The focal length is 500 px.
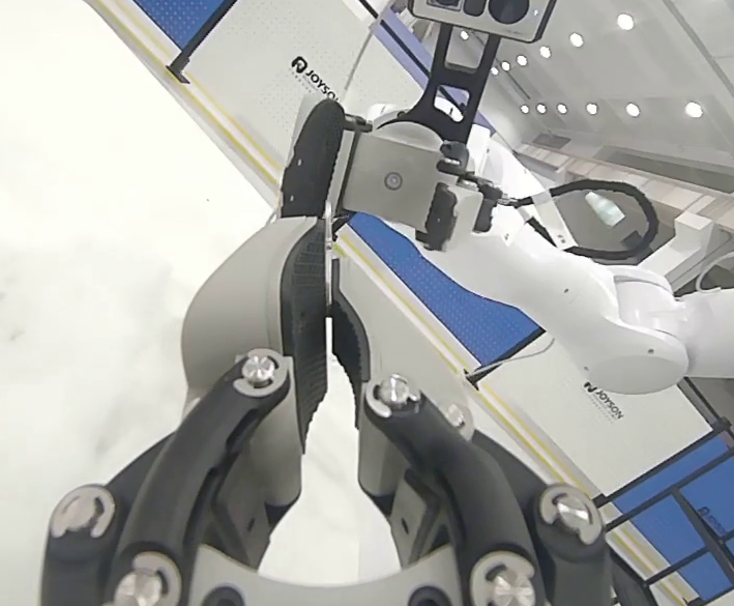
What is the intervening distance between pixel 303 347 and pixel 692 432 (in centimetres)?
469.6

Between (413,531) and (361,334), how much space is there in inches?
1.59

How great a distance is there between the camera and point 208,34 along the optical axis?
2870 millimetres

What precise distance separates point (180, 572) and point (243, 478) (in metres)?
0.023

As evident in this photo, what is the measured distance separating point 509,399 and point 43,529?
4.164 meters

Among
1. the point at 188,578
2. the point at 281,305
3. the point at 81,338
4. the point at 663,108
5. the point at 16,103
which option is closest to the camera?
the point at 188,578

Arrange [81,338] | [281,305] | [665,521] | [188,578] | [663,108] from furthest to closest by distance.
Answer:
1. [663,108]
2. [665,521]
3. [81,338]
4. [281,305]
5. [188,578]

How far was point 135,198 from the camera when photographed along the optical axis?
0.400 m

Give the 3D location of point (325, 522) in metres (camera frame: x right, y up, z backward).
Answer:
(-0.030, -0.159, -0.366)

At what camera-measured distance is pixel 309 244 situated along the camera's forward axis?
12.2cm

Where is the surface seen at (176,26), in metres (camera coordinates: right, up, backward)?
(-1.187, 1.724, -2.876)

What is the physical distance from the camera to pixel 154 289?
0.351 metres

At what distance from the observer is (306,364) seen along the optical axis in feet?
0.387

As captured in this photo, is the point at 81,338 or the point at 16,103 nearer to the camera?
the point at 81,338

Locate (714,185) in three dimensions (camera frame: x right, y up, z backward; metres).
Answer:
(4.267, 1.428, -6.062)

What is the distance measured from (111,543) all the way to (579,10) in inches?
293.46

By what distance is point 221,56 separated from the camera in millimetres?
2926

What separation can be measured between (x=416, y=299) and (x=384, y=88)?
4.582 ft

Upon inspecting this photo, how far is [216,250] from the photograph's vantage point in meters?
0.466

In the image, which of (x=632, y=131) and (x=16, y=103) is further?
(x=632, y=131)

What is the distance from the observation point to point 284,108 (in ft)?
9.865

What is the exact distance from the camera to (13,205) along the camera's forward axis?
0.280 metres
